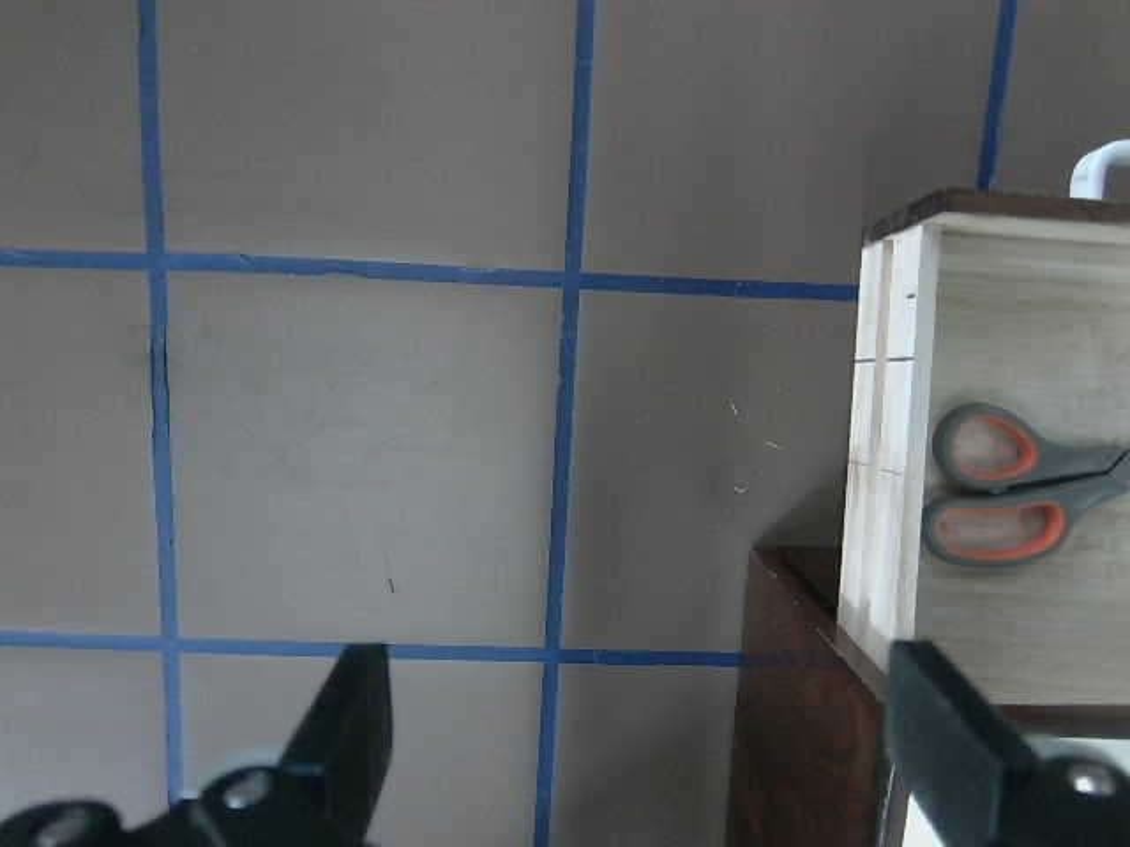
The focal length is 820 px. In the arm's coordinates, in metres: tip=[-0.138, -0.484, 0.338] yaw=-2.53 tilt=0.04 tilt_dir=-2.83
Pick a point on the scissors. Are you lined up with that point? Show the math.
Scissors: pixel (1037, 486)
Going straight down, the gripper lands at: (570, 454)
Error right in the picture ≈ 0.220 m
Error up in the picture ≈ 0.000 m
Picture right, in the arm's axes = (cos(yaw), sin(yaw)) = (cos(-2.53), sin(-2.53)) = (-0.819, -0.574)
Picture up, in the arm's axes = (-sin(yaw), cos(yaw)) = (0.574, -0.819)
Move = error right · picture right + error up · picture up = 0.220 · (-0.819, -0.574) + 0.000 · (0.574, -0.819) = (-0.180, -0.126) m
Goal = tip + move = (-0.138, -0.484) + (-0.180, -0.126) = (-0.318, -0.610) m
Distance to move = √((-0.180)² + (-0.126)²) = 0.220 m
Lined up (within 0.02 m)? 0.220 ≥ 0.02, so no
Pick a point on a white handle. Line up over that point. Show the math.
White handle: pixel (1088, 177)
Going straight down, the gripper lands at: (570, 454)
Error right in the picture ≈ 0.285 m
Error up in the picture ≈ 0.158 m
Picture right, in the arm's axes = (cos(yaw), sin(yaw)) = (cos(-2.53), sin(-2.53)) = (-0.819, -0.574)
Picture up, in the arm's axes = (-sin(yaw), cos(yaw)) = (0.574, -0.819)
Move = error right · picture right + error up · picture up = 0.285 · (-0.819, -0.574) + 0.158 · (0.574, -0.819) = (-0.143, -0.293) m
Goal = tip + move = (-0.138, -0.484) + (-0.143, -0.293) = (-0.281, -0.777) m
Distance to move = √((-0.143)² + (-0.293)²) = 0.326 m
Lined up to begin with (within 0.02 m)? 0.326 ≥ 0.02, so no
